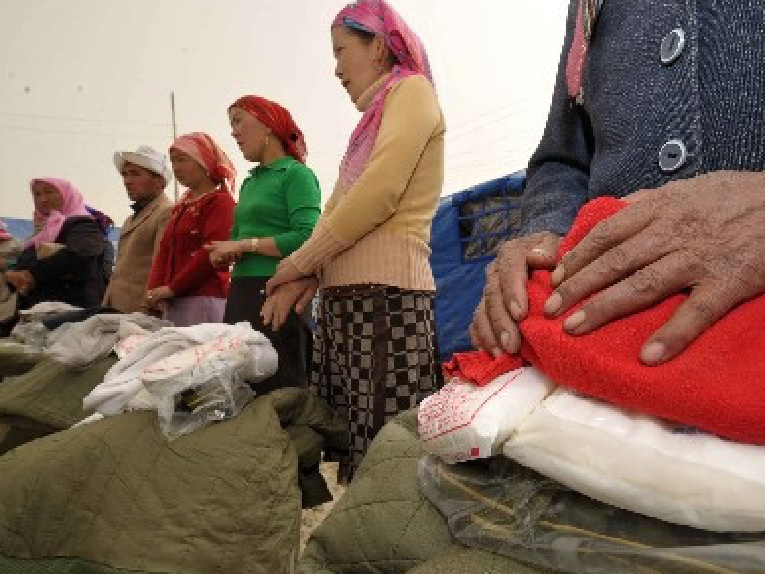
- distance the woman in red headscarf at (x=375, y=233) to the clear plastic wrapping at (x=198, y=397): 1.9 ft.
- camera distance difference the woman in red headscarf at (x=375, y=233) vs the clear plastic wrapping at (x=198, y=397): 0.9 ft.
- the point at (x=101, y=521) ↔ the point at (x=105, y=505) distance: 0.1 ft.
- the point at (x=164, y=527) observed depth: 4.2 ft.
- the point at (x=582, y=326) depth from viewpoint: 2.3 ft.
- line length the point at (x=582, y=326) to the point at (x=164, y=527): 3.1 ft.
